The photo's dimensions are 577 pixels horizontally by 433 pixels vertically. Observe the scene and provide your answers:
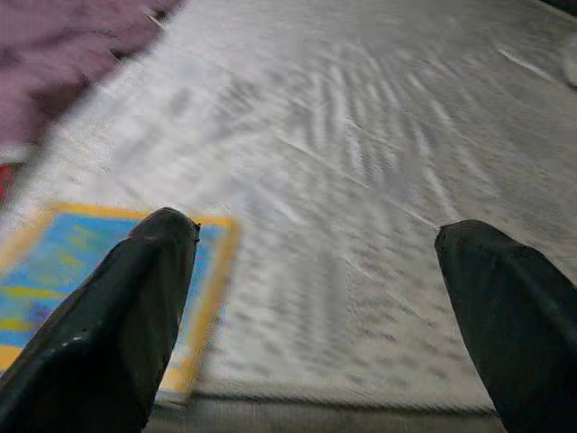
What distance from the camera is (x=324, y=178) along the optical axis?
416 millimetres

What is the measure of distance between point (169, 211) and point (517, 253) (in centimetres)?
7.9

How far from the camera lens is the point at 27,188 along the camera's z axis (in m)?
0.38

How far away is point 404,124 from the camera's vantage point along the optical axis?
52.6cm

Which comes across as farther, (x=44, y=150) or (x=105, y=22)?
(x=105, y=22)

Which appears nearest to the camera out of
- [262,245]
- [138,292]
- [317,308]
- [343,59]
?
[138,292]

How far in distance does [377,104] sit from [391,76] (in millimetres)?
128

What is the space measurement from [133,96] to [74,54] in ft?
0.50

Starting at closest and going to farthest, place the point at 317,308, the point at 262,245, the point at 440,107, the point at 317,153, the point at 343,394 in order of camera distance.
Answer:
the point at 343,394 → the point at 317,308 → the point at 262,245 → the point at 317,153 → the point at 440,107

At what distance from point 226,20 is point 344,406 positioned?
882 millimetres

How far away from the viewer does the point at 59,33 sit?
65.3cm

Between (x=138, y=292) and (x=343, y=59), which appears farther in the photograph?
(x=343, y=59)

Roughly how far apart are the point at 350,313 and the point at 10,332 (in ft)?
0.80

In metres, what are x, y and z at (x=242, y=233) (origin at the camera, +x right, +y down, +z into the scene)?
(-0.047, 0.019, 0.344)

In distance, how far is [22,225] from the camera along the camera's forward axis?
339mm

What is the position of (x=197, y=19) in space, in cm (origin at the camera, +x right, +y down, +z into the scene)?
(-22.3, -46.2, 85.9)

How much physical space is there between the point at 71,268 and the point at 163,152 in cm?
19.1

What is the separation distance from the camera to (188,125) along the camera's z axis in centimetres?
49.0

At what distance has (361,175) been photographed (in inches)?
16.67

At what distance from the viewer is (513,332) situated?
70mm

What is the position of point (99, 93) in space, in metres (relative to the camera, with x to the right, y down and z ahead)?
(-0.293, -0.183, 0.549)

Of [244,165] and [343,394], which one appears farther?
[244,165]

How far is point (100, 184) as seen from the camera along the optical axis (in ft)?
1.28
